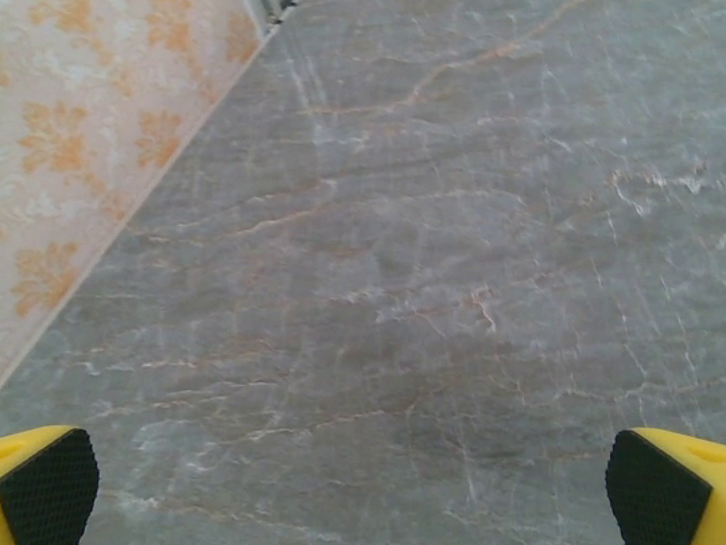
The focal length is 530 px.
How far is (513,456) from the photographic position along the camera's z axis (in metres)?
0.19

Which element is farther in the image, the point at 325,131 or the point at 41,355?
the point at 325,131

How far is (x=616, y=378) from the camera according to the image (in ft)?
0.65

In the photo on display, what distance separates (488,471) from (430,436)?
0.02m

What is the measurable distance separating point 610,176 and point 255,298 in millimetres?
181

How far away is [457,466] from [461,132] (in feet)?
0.60

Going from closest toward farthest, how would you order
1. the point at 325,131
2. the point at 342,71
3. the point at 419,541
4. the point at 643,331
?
the point at 419,541 < the point at 643,331 < the point at 325,131 < the point at 342,71

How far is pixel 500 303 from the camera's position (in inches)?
8.93

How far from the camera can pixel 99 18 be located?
354mm

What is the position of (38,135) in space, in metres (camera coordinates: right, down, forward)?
(-0.207, -0.088, 0.327)

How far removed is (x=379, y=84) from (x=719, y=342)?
0.24m

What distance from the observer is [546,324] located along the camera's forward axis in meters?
0.22

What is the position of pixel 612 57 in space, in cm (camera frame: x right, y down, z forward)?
(14.3, -12.4, 30.3)

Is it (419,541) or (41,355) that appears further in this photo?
(41,355)

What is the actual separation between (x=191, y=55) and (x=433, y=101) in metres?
0.23

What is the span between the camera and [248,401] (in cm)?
22.9

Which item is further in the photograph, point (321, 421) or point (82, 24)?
point (82, 24)

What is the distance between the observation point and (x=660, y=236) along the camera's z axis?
8.93 inches

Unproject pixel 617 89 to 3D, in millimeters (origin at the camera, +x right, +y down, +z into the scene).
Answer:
(138, -99, 286)

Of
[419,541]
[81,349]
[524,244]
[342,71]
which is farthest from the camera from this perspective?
[342,71]

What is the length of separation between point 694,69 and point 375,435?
0.829ft

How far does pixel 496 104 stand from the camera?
30.4 cm

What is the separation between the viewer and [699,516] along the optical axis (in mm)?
74
